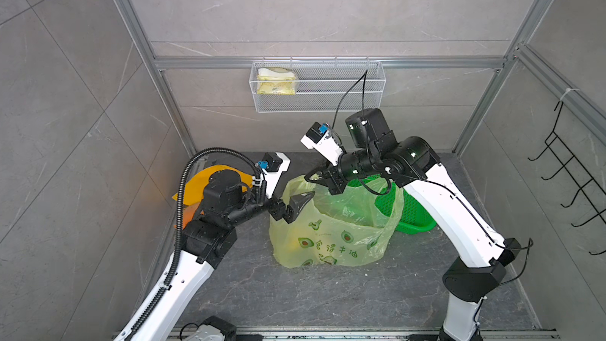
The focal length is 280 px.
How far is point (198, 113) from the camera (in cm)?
111.9
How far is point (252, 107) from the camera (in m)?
0.947
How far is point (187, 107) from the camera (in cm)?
109.7
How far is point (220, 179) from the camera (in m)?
0.498
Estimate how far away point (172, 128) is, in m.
1.103
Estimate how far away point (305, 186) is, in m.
0.662
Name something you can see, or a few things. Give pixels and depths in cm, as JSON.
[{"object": "yellow packet in basket", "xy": [266, 84], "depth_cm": 88.0}]
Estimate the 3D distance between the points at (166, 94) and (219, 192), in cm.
73.0
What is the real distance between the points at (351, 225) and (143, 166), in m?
0.704
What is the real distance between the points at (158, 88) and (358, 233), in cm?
85.2
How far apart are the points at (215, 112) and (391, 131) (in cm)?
81.8
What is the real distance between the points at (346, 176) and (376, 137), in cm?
11.4
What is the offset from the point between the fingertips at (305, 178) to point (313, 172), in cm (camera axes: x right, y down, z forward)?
1.7, -1.6, -3.4
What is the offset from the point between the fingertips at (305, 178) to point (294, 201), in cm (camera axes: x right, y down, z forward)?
-2.1, 4.6, -9.0
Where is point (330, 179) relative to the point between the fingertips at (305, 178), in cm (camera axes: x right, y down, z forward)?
5.1, 0.1, -9.3
